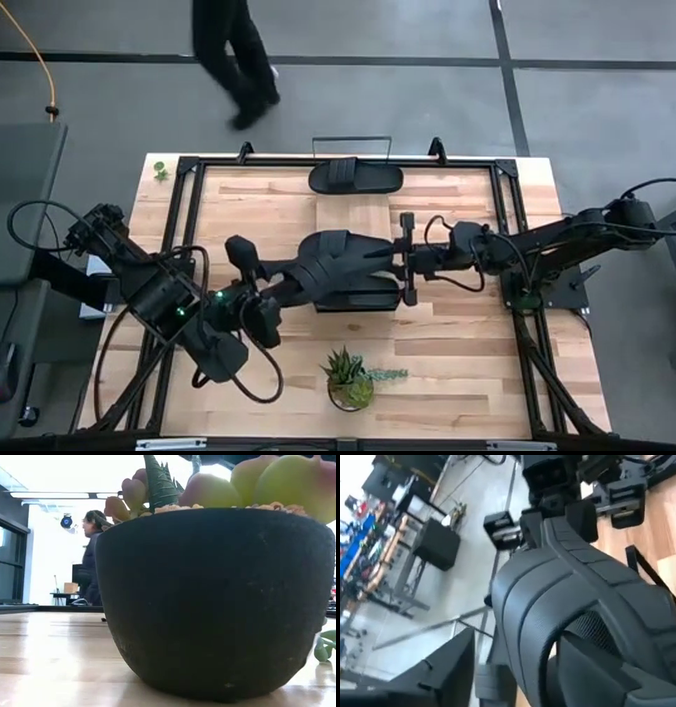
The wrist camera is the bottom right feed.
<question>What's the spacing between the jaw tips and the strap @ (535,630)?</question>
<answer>Around 8 mm</answer>
